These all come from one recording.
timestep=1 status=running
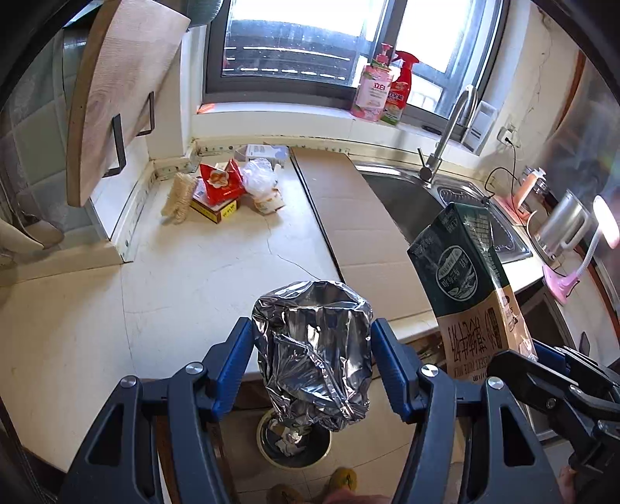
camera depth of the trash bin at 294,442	29.3 inches
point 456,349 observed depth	4.2 inches
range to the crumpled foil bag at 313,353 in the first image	4.0 inches
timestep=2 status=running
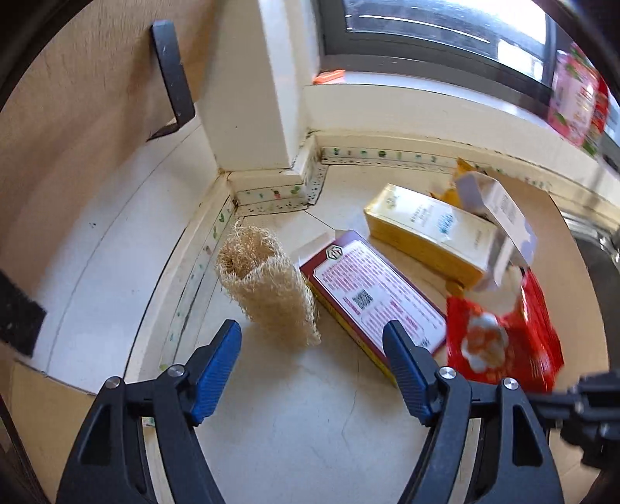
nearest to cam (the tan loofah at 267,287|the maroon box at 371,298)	the tan loofah
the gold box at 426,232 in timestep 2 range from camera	6.9 inches
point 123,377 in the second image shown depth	5.0 inches
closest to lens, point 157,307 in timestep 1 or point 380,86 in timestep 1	point 157,307 in timestep 1
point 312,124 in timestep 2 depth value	11.6 inches
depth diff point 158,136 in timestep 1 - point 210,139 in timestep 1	-5.3 inches
